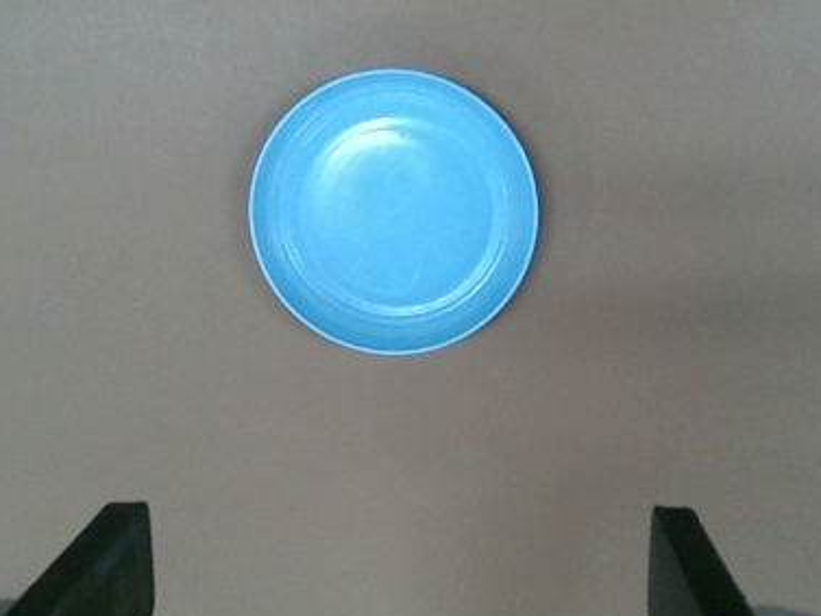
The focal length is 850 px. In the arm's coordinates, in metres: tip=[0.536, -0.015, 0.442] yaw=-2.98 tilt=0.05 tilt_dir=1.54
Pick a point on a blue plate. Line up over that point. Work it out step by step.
Blue plate: pixel (395, 194)
Spot straight below the gripper: (445, 239)
Gap right in the image ≈ -0.034 m
Gap up in the image ≈ 0.033 m
Image right, in the arm's axes = (cos(yaw), sin(yaw)) = (cos(-2.98), sin(-2.98)) = (-0.987, -0.161)
Image up, in the arm's axes = (-sin(yaw), cos(yaw)) = (0.161, -0.987)
Move = gap right * image right + gap up * image up = -0.034 * (-0.987, -0.161) + 0.033 * (0.161, -0.987) = (0.039, -0.027) m
Target = tip + move = (0.536, -0.015) + (0.039, -0.027) = (0.575, -0.042) m
Distance to move = sqrt(0.039^2 + (-0.027)^2) = 0.047 m
Lined up to begin with (within 0.02 m)? 0.047 >= 0.02, so no
